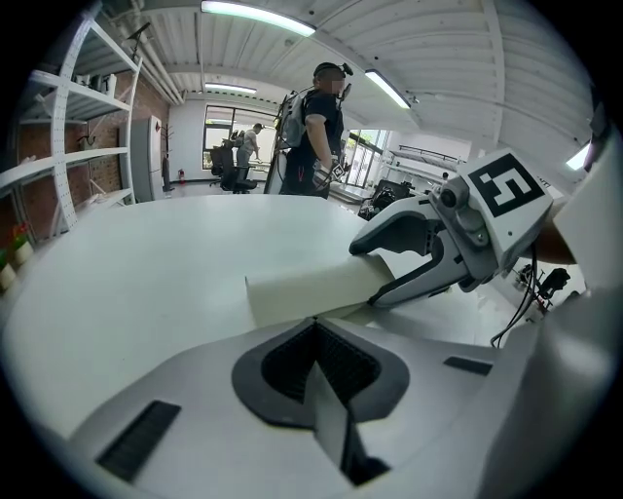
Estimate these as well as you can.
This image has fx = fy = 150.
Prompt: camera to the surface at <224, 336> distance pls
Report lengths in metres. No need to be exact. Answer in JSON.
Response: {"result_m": 0.10}

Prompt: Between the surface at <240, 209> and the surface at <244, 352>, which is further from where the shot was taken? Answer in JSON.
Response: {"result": "surface at <240, 209>"}

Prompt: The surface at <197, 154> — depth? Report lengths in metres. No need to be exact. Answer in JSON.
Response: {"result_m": 3.44}

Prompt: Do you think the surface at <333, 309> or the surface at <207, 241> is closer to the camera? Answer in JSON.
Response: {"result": "surface at <333, 309>"}

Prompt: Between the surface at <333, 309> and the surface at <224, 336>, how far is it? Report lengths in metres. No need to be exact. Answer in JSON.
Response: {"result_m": 0.09}

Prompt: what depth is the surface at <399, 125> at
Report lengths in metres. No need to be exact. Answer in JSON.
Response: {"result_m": 2.91}

